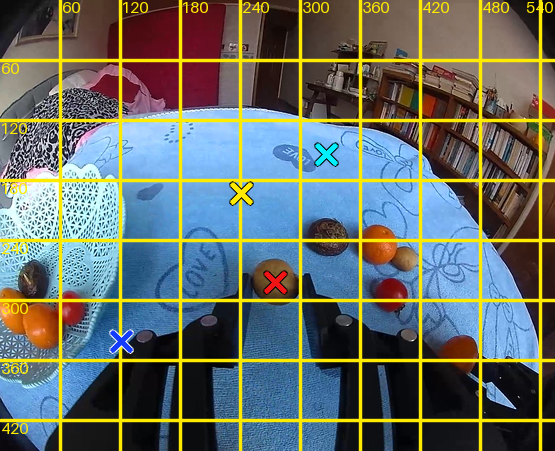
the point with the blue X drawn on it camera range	106 millimetres
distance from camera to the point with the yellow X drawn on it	238 millimetres
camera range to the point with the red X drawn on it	110 millimetres
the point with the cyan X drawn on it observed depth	346 millimetres
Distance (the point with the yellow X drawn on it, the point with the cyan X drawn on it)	184 millimetres
